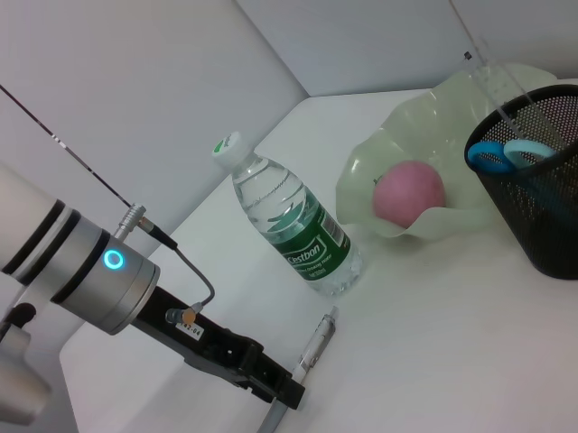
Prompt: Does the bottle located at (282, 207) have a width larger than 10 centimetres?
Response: no

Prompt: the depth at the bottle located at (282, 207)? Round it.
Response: about 18 inches

